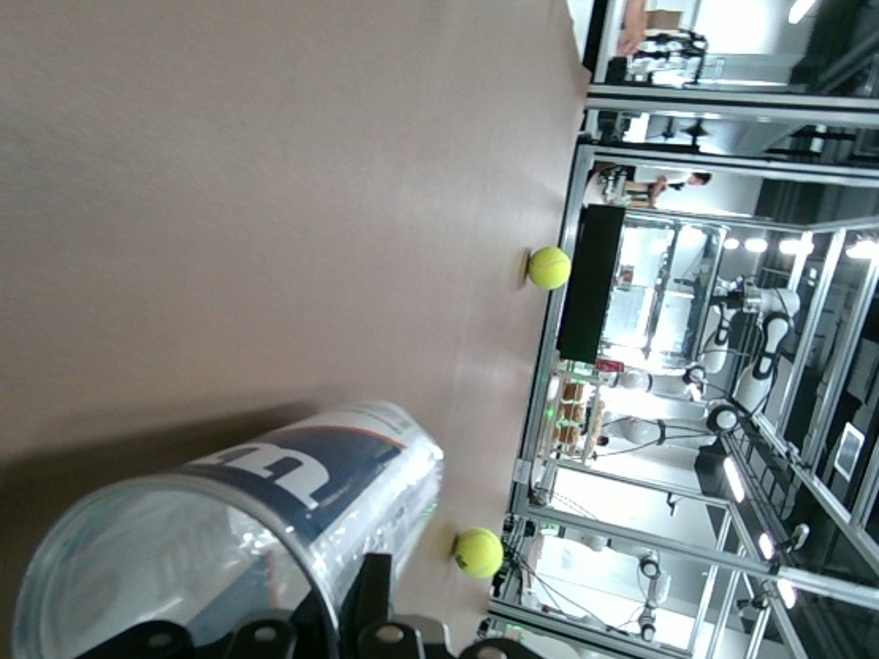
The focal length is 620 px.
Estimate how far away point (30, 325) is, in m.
0.151
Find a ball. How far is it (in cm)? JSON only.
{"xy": [479, 547], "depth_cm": 84.8}
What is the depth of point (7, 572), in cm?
15.9
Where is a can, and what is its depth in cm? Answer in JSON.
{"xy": [225, 537], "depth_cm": 20.6}
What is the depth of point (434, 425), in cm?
59.0
